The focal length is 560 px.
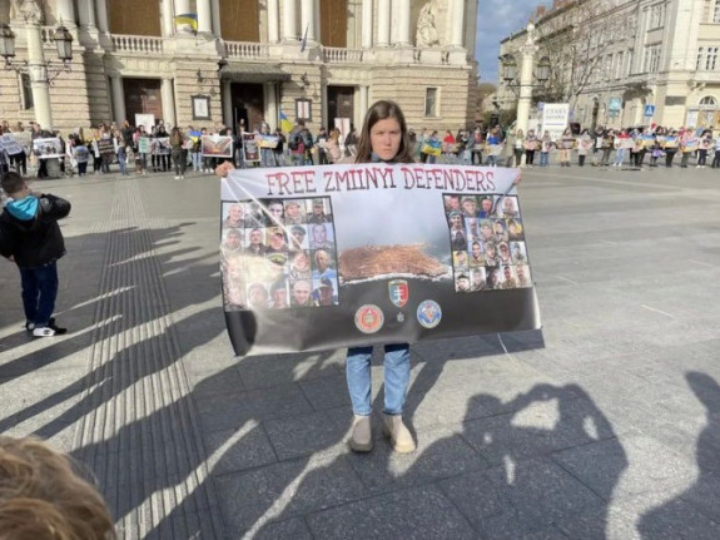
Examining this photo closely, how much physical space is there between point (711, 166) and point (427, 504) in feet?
96.6

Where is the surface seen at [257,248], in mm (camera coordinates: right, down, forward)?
(-558, -116, 3060)

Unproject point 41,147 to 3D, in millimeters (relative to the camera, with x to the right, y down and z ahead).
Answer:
(-10567, -4077, 18722)

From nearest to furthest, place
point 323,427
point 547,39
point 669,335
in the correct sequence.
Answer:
1. point 323,427
2. point 669,335
3. point 547,39

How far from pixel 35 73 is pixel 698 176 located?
24.1 metres

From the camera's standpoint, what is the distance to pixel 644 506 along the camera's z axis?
2.80m

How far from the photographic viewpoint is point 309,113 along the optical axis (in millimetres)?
35885

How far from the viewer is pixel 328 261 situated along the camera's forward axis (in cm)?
310

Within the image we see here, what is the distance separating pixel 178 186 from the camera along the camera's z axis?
17769 millimetres

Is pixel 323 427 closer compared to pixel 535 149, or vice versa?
pixel 323 427

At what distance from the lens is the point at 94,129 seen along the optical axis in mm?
28325

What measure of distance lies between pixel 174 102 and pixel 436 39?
1762cm

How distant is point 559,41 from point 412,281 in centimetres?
4539

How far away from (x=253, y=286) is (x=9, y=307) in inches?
173

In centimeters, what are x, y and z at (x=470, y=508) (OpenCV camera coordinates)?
(55, 118, 278)

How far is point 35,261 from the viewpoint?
16.3 feet

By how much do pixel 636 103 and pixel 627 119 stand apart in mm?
2261

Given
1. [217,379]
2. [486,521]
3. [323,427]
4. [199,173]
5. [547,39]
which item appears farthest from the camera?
[547,39]

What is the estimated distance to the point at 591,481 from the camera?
2.99 metres

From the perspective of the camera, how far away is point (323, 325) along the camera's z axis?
3079 mm

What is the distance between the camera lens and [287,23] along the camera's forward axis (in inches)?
1367

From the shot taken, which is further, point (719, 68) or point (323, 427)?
point (719, 68)
